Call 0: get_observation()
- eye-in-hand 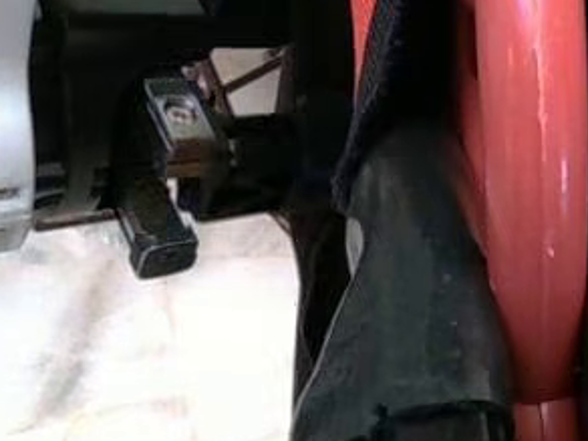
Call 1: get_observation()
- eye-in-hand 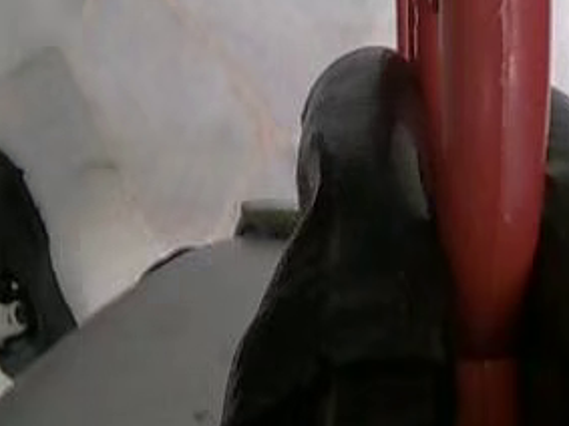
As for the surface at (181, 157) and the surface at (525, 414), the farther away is the surface at (181, 157).
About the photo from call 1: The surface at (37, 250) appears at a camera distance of sixty-five centimetres.
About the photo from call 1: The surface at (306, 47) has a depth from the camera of sixty-two centimetres.
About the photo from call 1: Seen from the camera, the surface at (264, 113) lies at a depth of sixty-three centimetres.
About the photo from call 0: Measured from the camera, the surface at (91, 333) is one hundred nineteen centimetres away.
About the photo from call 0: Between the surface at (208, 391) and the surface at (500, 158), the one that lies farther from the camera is the surface at (208, 391).
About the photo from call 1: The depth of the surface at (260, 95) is sixty-three centimetres.
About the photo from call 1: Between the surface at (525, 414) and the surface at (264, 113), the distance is fifty-eight centimetres.
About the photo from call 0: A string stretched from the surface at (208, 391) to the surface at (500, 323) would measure one hundred six centimetres.
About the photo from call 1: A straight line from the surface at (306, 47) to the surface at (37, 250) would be twenty-six centimetres long.
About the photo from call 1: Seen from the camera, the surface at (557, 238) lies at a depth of six centimetres.
